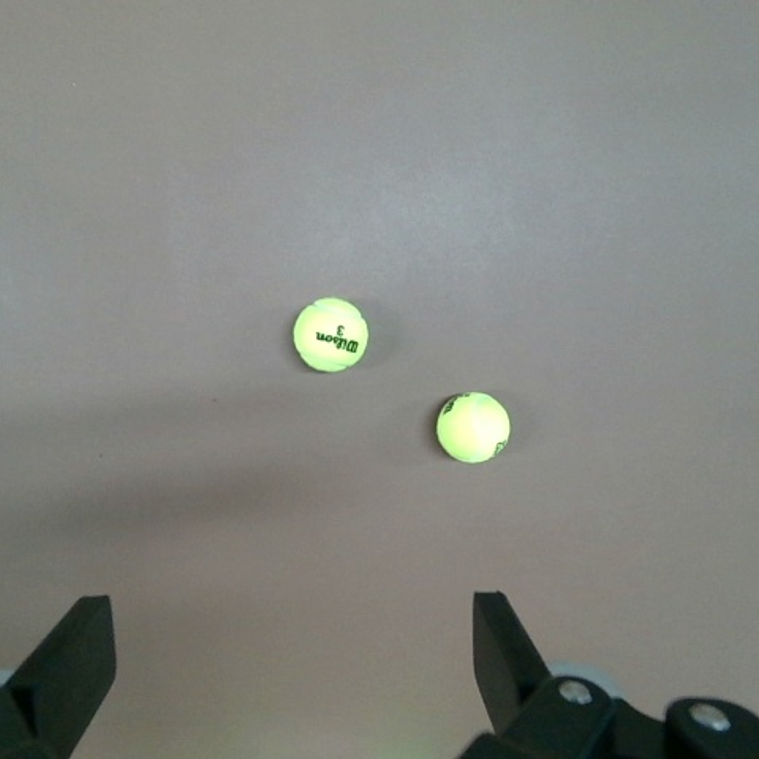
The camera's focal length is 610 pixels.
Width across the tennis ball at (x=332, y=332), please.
7 cm.
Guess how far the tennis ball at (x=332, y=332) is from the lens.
55 cm.
